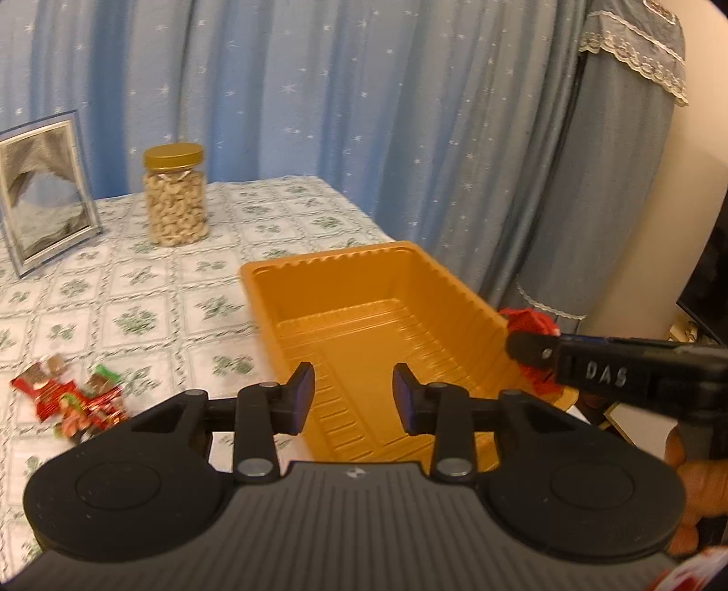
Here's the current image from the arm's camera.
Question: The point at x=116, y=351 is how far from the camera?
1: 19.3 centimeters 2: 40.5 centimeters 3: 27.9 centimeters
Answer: 3

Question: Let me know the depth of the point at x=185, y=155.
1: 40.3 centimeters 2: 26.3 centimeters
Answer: 1

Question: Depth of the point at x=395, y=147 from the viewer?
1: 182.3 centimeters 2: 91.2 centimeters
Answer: 2

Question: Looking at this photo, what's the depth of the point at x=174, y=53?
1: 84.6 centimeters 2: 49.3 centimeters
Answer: 2

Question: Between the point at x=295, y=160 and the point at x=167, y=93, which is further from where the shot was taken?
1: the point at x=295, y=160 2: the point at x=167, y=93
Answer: 1

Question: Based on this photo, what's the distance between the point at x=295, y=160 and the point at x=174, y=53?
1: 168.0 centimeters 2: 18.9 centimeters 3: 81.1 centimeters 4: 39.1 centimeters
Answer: 4

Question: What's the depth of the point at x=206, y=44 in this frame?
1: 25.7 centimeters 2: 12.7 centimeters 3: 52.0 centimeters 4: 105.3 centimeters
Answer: 3

